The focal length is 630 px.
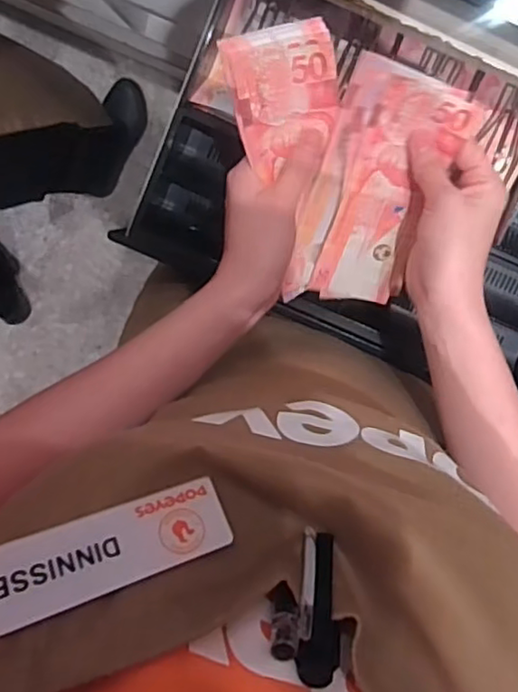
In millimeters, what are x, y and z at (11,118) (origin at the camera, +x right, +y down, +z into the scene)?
(-236, -221, 602)

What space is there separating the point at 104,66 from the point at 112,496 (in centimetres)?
123.2

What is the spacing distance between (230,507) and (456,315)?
0.721 ft

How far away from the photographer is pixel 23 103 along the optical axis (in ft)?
2.029

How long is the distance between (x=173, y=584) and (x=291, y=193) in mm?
263

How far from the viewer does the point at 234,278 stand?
387 millimetres

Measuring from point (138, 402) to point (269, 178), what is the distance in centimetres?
16.2

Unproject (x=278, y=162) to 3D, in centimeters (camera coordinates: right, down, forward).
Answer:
(1.4, -12.1, 40.3)

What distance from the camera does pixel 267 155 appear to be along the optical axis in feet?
1.303

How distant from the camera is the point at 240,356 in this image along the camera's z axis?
1.390 feet

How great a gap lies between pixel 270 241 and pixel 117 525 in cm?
22.1

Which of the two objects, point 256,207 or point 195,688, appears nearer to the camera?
point 195,688

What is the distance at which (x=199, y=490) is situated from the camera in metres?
0.224

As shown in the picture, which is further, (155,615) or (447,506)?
(447,506)

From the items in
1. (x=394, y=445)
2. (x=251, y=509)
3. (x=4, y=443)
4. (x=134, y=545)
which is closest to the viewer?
(x=134, y=545)

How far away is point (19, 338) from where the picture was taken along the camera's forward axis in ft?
4.452

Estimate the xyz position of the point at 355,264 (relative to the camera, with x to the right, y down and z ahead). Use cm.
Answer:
(7.0, -6.0, 44.4)

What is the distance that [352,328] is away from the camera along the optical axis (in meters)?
0.532

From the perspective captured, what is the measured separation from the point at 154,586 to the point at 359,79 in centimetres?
31.0

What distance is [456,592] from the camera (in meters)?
0.204

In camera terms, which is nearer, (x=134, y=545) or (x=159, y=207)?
(x=134, y=545)

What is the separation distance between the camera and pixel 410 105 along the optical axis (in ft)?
1.256

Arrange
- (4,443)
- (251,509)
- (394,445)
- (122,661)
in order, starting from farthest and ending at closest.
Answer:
(4,443)
(394,445)
(251,509)
(122,661)
